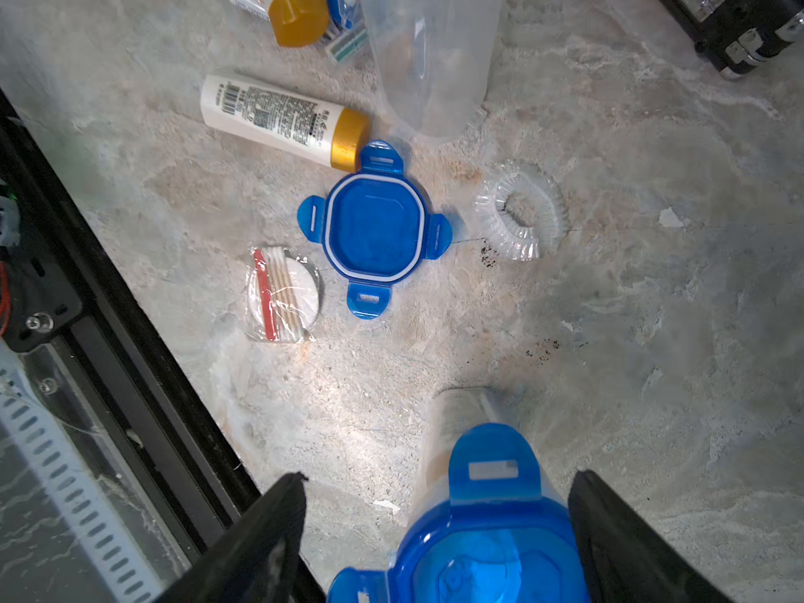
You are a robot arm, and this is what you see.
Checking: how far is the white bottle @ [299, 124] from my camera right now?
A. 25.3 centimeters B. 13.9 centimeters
A
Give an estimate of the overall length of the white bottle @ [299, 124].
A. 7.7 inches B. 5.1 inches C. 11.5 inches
B
